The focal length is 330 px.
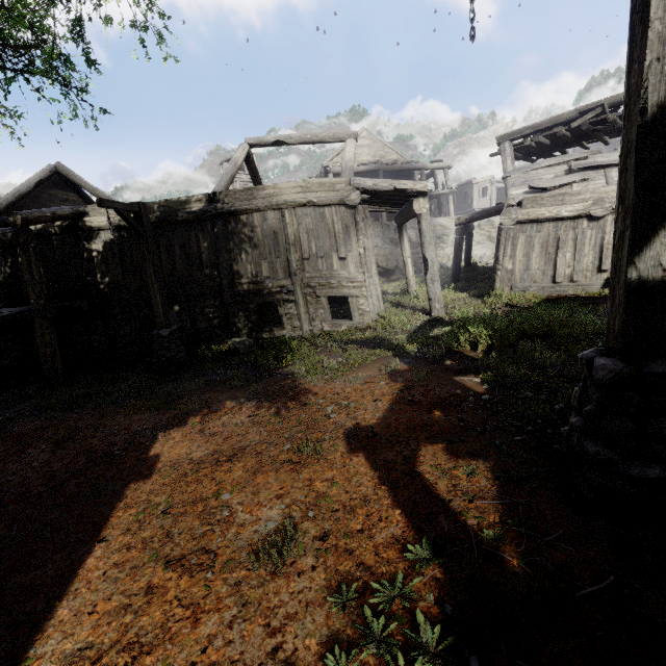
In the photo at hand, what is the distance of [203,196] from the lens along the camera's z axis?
11.0 m

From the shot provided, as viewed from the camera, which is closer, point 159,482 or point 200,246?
point 159,482

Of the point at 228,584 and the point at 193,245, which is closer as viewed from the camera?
the point at 228,584

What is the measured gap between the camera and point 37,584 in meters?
3.04

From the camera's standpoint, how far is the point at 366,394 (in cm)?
601

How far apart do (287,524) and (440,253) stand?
28016 millimetres

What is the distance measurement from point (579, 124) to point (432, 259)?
8229mm

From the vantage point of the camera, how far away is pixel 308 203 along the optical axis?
10789 millimetres

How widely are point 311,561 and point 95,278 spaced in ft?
41.3

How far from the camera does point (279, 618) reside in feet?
7.78

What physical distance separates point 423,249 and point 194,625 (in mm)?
10500

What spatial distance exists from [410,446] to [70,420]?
23.8 feet

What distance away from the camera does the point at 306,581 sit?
8.64 ft

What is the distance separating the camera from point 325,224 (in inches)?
430

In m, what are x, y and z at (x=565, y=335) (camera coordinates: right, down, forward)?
(4.97, 0.06, 7.11)

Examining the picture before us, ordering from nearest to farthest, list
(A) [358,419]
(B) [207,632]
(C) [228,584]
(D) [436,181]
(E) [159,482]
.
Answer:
(B) [207,632] → (C) [228,584] → (E) [159,482] → (A) [358,419] → (D) [436,181]

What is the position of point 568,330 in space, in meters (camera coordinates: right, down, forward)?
(5.14, -0.06, 7.27)

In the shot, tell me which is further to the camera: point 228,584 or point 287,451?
point 287,451

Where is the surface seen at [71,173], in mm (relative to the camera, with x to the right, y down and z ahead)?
(-12532, -7649, 15945)

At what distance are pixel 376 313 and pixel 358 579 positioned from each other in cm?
909

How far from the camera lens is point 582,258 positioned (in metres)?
10.7

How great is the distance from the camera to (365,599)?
2.39 metres

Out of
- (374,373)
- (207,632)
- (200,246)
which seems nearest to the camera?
(207,632)
